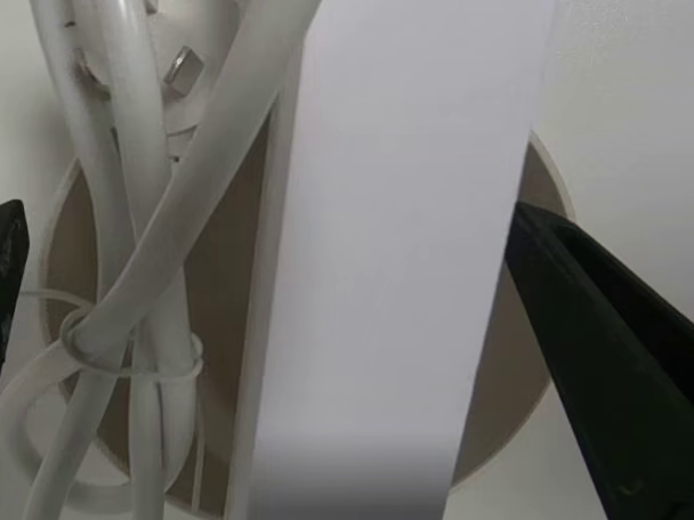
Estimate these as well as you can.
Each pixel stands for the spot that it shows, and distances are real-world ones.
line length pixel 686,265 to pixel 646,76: 2 inches
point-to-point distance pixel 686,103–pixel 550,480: 5 inches
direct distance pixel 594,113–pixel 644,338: 5 inches
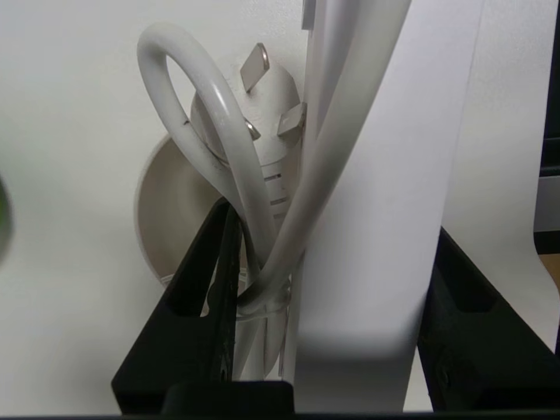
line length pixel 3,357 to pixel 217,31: 12 inches
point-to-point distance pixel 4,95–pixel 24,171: 2 inches
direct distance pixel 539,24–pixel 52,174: 12 inches
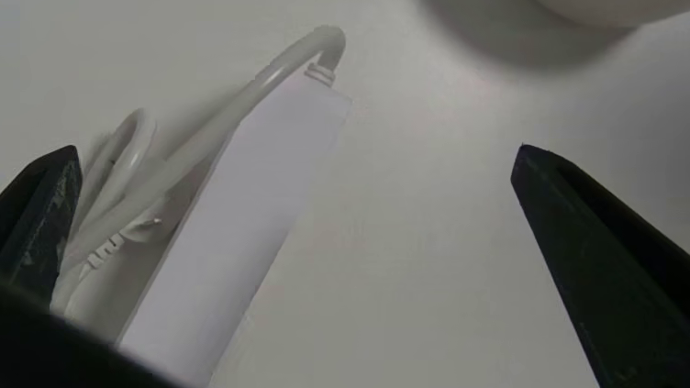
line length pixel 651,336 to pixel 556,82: 8 inches
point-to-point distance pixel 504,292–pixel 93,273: 7 inches
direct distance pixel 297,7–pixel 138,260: 5 inches
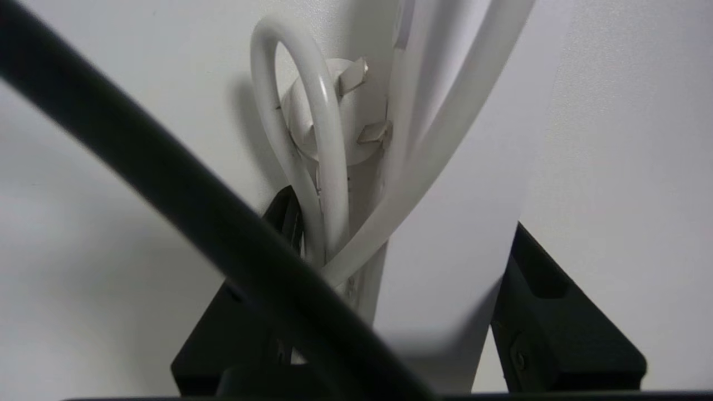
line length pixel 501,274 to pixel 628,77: 4 inches
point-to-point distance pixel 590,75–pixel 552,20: 3 inches
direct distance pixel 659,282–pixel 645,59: 4 inches
